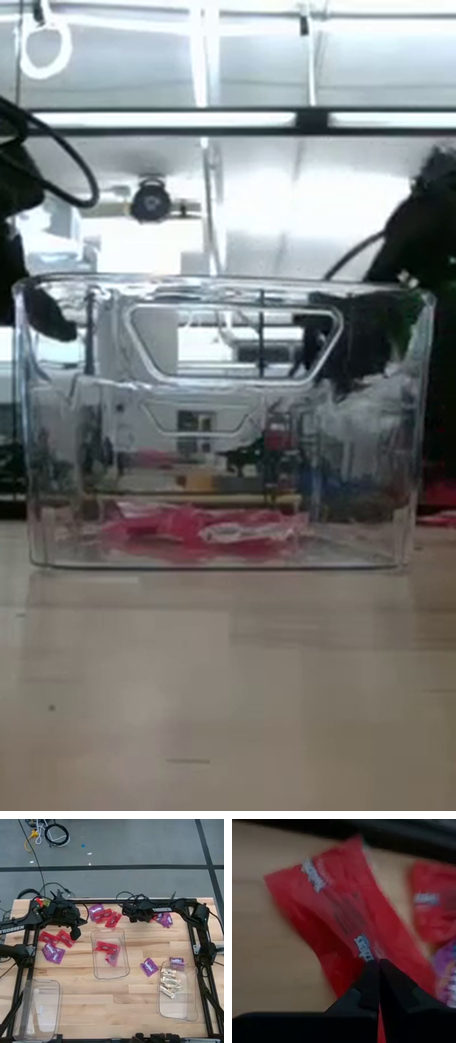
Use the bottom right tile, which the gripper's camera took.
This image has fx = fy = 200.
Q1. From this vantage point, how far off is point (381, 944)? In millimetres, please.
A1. It's about 116 mm away.

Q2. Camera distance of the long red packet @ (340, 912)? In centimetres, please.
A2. Close to 11.4 cm.

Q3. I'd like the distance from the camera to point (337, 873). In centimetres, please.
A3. Approximately 11.8 cm.

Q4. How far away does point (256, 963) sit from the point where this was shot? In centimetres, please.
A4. Roughly 10.2 cm.

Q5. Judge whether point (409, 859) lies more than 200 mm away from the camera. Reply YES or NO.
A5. NO

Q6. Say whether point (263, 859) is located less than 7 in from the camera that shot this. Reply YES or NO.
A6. YES

